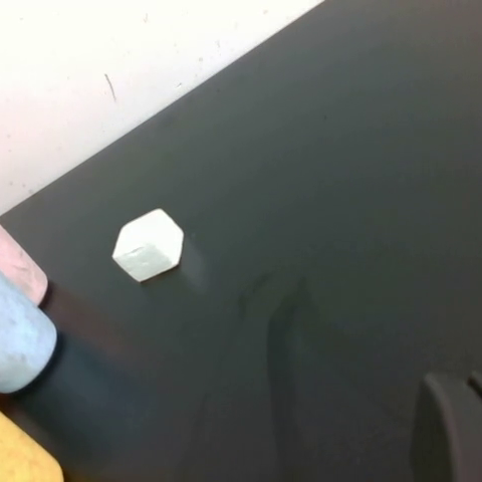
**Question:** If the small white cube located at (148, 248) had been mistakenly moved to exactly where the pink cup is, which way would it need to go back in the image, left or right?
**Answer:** Right.

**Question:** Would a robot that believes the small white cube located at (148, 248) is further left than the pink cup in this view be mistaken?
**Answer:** Yes.

